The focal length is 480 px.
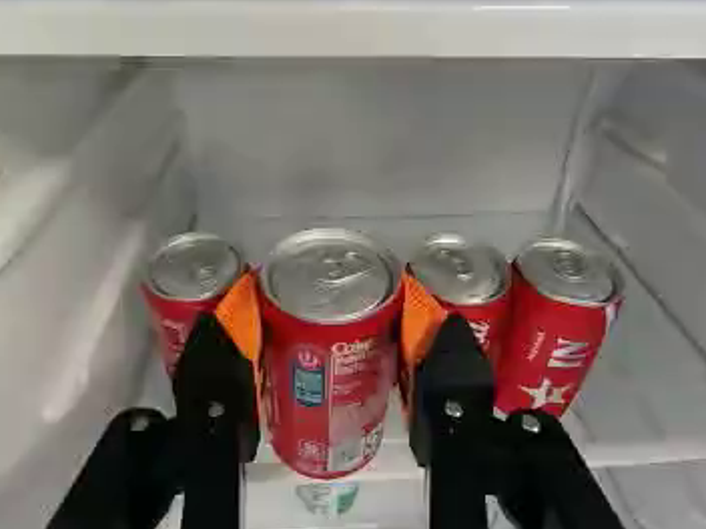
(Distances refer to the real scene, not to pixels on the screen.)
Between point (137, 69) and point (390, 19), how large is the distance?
0.237 meters

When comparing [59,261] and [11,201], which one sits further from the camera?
[59,261]

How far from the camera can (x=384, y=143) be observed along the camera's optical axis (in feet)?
1.448

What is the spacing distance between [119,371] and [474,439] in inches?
8.74

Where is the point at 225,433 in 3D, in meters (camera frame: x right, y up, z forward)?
(-0.032, -0.042, 0.124)

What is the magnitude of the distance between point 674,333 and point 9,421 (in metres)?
0.414

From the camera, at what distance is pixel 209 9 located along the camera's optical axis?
0.122 m

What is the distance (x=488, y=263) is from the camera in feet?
0.860

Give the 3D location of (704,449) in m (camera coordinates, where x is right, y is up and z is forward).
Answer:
(0.209, -0.110, 0.304)

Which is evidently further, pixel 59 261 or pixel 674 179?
pixel 674 179

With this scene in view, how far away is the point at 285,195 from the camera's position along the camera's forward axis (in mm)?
467

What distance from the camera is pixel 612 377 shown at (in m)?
0.446

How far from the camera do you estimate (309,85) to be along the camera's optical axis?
1.314 ft

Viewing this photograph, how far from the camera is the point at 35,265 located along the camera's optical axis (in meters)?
0.195

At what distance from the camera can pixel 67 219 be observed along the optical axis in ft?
0.711

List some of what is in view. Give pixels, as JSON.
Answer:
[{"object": "red drink can", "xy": [329, 389]}]

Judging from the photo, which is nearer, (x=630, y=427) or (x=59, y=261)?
(x=59, y=261)
